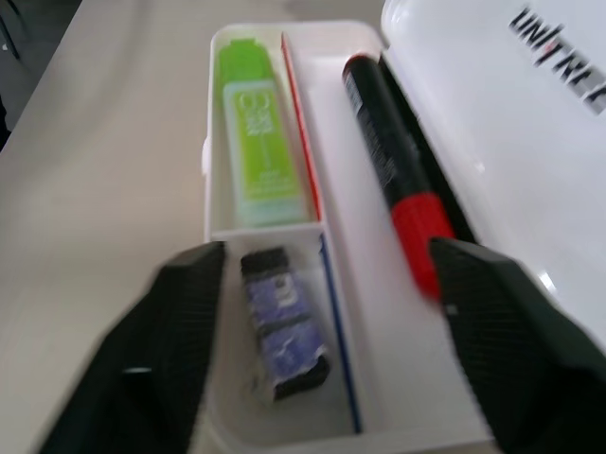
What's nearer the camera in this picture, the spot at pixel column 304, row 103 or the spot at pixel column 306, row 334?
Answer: the spot at pixel column 306, row 334
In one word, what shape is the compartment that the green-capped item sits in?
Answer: Rectangular
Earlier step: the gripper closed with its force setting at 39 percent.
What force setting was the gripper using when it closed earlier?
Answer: 39 percent
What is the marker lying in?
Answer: The open white case
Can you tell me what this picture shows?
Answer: An open white case on a pale table holds a green-capped glue-like bottle, a small blue and black block and a black and red marker, with dark gripper fingers at the bottom of the view.
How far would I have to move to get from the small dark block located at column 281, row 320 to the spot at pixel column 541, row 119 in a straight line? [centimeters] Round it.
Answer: approx. 11 cm
